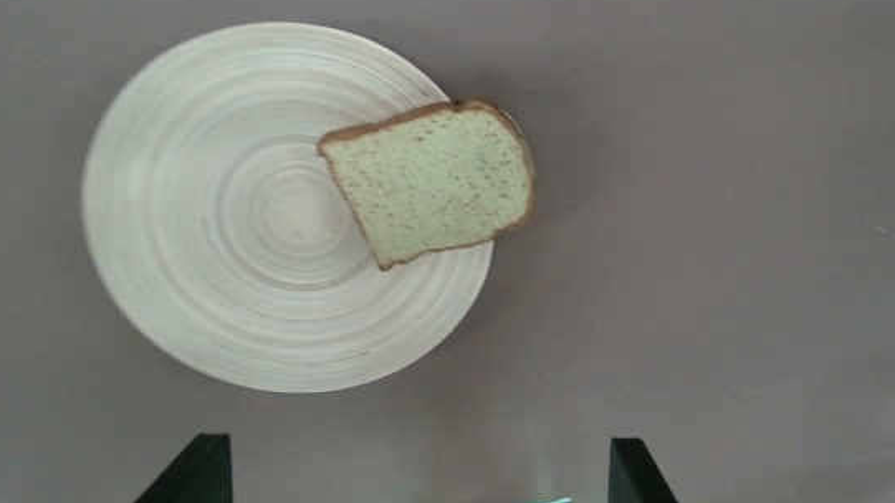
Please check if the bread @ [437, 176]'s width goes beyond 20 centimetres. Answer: No
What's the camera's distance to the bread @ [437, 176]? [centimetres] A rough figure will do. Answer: 46 centimetres
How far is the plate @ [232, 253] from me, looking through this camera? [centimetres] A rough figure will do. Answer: 51 centimetres
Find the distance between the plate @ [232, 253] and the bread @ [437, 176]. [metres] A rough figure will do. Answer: 0.18 metres
